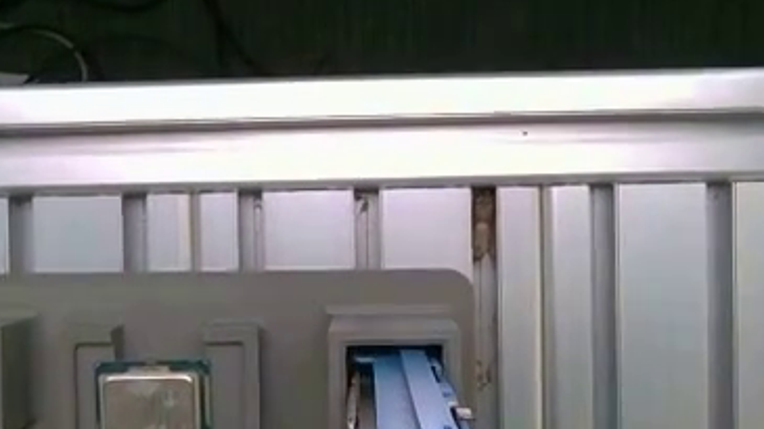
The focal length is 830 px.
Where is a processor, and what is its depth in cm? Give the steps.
Position in the image: (151, 415)
Opposite edges: (95, 420), (208, 417)
Size in the image = sqrt((208 - 95)^2 + (420 - 417)^2) = 113 px
Physical size ≈ 3.7 cm
Depth = focal length * physical size / size in the image = 830 * 3.7 / 113 = 27.2 cm
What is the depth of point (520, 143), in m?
0.28
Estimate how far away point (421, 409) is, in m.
0.18
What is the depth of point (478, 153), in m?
0.28
